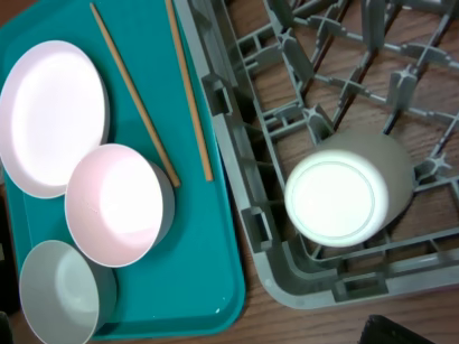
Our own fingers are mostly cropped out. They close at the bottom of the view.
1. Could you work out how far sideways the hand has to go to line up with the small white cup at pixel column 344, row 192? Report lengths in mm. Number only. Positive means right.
87
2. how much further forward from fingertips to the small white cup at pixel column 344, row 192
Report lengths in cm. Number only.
11.3
